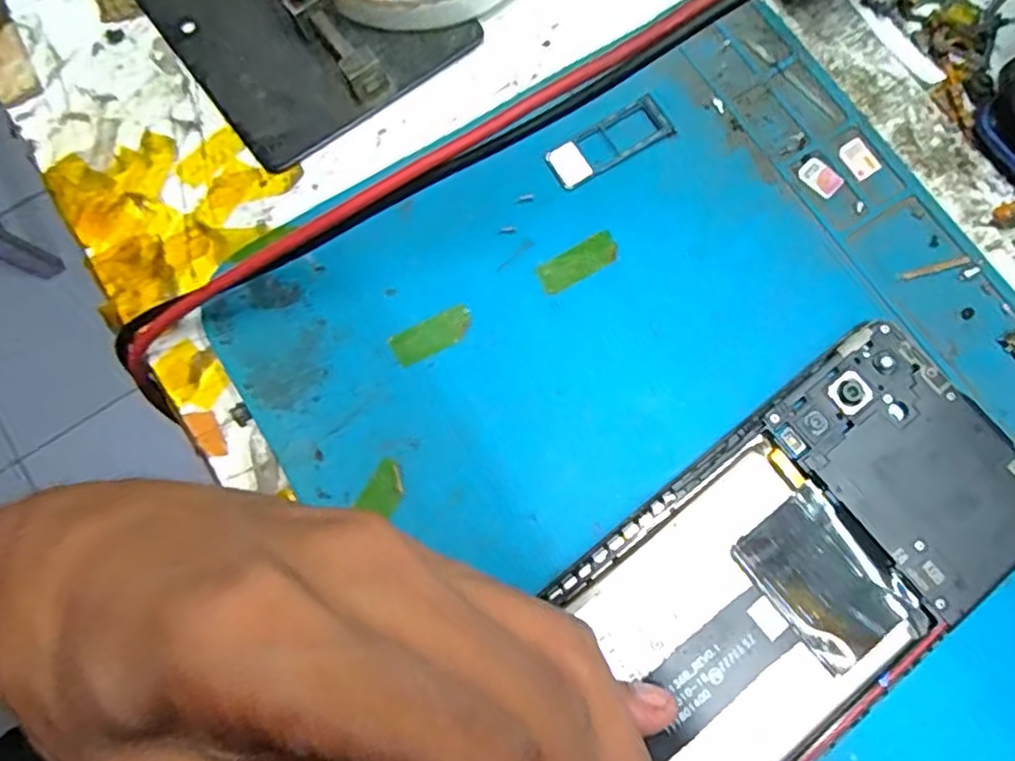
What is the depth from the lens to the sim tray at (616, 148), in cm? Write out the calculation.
Edge pixels: (554, 174), (661, 113)
Actual size across the line of sight ≈ 3.7 cm
Size in the image = √((661 - 554)² + (174 - 113)²) = 123 px
Focal length ≈ 670 px
Distance from the camera = focal length · actual size / size in the image = 670 · 3.7 / 123 = 20.2 cm
